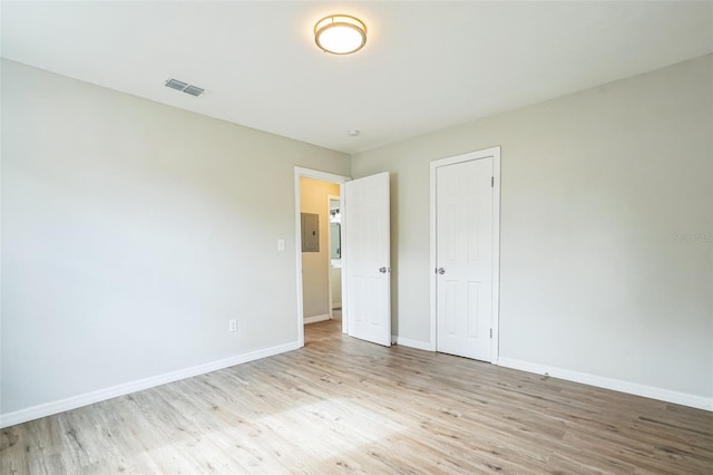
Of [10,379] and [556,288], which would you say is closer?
[10,379]

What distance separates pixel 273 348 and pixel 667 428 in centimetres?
345

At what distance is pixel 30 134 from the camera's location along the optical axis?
97.3 inches

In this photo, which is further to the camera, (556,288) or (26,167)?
(556,288)

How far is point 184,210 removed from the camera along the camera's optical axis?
3227 millimetres

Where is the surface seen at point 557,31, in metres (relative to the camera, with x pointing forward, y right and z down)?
(2.11, 1.26, -1.29)

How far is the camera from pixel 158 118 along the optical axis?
3.09 metres

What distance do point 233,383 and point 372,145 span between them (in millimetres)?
3206

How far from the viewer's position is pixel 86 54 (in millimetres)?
2330

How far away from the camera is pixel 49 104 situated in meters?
2.55

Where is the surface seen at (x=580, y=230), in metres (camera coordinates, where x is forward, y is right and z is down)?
(2.95, 1.97, -0.06)

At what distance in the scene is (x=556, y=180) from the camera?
308 cm

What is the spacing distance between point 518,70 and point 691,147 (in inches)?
54.4

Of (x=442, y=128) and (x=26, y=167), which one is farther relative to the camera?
(x=442, y=128)

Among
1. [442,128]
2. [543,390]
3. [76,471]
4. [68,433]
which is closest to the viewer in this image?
[76,471]

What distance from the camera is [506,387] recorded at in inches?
115

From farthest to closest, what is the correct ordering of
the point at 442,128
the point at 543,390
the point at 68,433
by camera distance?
the point at 442,128 → the point at 543,390 → the point at 68,433

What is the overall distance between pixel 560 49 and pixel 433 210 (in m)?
1.95

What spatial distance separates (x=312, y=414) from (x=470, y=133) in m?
3.12

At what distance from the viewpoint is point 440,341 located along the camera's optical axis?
3.90 metres

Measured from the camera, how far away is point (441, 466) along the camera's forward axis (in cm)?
187

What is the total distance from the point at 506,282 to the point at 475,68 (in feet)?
6.61

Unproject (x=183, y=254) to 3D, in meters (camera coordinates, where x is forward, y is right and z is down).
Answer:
(3.21, -1.66, 0.17)
